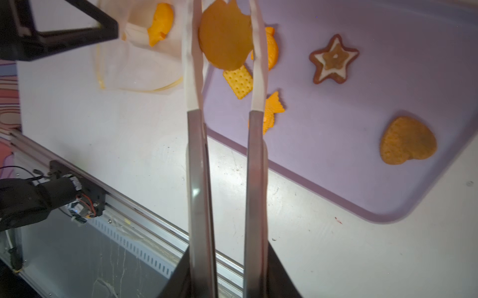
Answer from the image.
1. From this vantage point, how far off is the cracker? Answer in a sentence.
The distance from the camera to the cracker comes out to 24.7 centimetres.
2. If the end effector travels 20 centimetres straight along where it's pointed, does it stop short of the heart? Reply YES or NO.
NO
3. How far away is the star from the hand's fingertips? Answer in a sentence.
Measured at the fingertips, my distance to the star is 22.1 centimetres.
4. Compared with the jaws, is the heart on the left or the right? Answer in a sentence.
Relative to my fingers, the heart is on my right.
